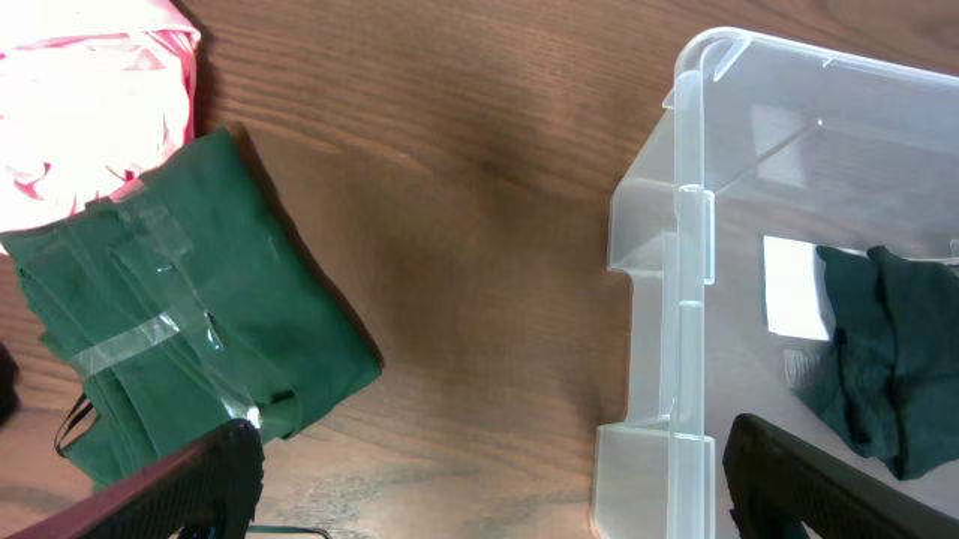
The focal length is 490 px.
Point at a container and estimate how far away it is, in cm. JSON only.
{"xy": [800, 150], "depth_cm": 29.8}
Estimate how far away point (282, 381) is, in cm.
25.0
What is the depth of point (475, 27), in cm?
37.1
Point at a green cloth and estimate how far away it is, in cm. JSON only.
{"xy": [884, 396], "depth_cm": 32.5}
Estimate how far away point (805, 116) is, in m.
0.270
